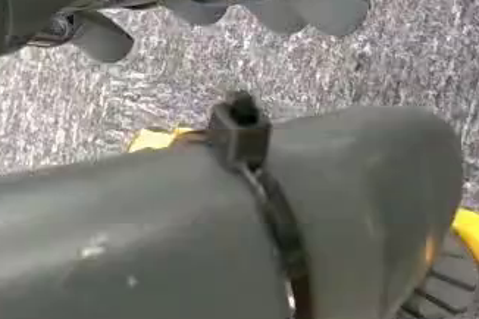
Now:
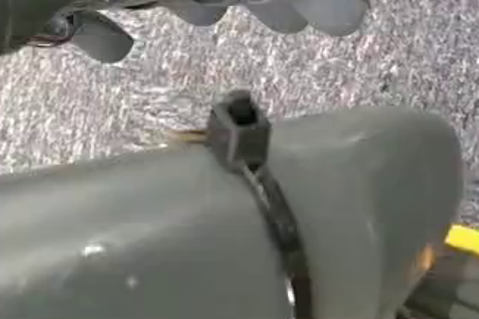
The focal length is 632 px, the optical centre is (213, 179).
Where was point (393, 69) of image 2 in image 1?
[366, 49]
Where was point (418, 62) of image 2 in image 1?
[390, 41]
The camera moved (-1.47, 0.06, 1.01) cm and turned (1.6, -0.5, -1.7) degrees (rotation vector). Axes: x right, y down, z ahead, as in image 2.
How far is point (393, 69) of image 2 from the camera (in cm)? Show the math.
In image 1: (366, 49)
Lens distortion: small
Without the rotation = (366, 49) rotated by (-1.6, 0.5, 1.7) degrees = (375, 72)
Parallax in x = 375 - 393 = -18 px
Pixels from centre = 375 - 213 = 162 px
Depth = (focal length × move right - pixels from centre × move ahead) / parallax = (632 × (-1.47) - 162 × 1.01) / (-18) = (-929.04 - 163.62) / (-18) = -1092.66 / (-18) = 60.7 cm
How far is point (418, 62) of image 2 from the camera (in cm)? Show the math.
In image 1: (390, 41)
Lens distortion: small
Without the rotation = (390, 41) rotated by (-1.6, 0.5, 1.7) degrees = (399, 64)
Parallax in x = 399 - 418 = -19 px
Pixels from centre = 399 - 213 = 186 px
Depth = (focal length × move right - pixels from centre × move ahead) / parallax = (632 × (-1.47) - 186 × 1.01) / (-19) = (-929.04 - 187.86) / (-19) = -1116.9 / (-19) = 58.8 cm
